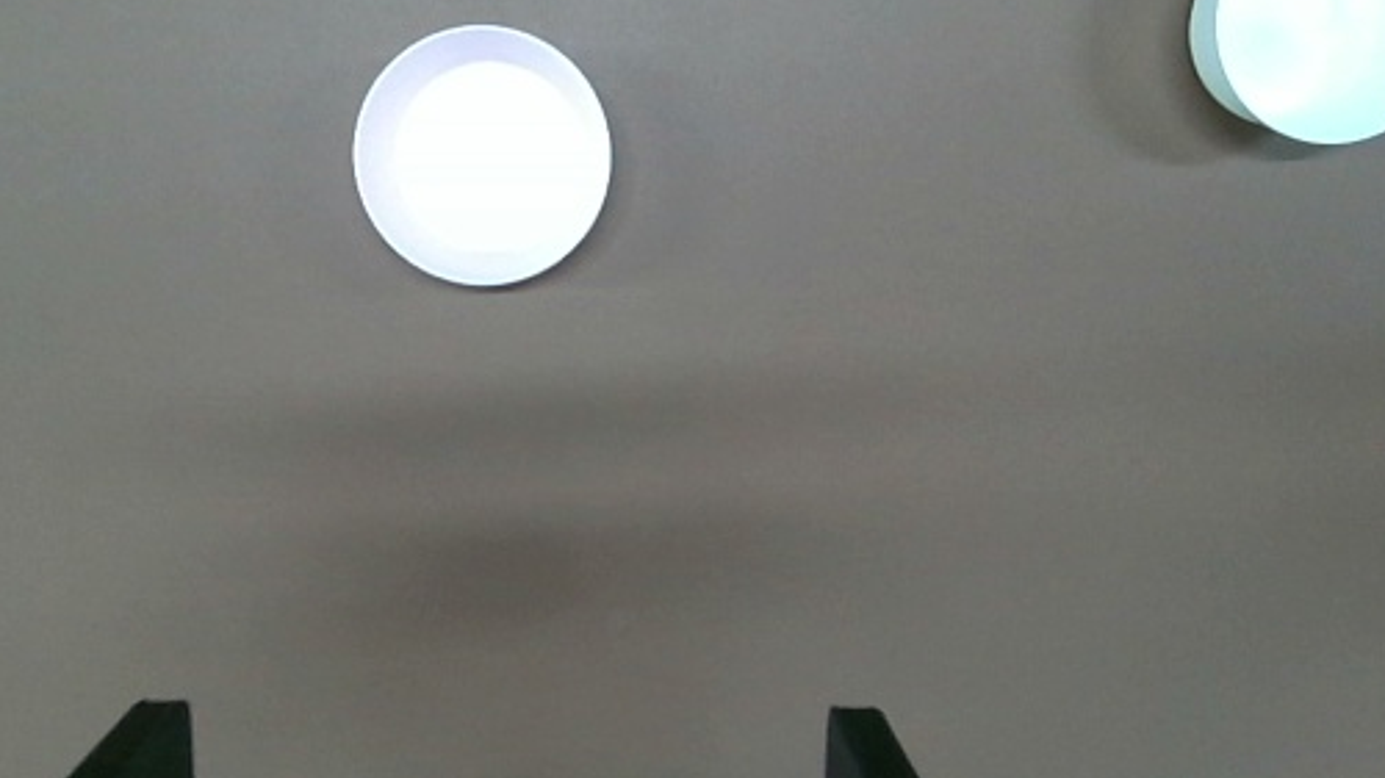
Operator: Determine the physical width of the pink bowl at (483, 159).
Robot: Roughly 12.5cm.
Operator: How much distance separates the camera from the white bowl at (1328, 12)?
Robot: Looks like 51.7cm.
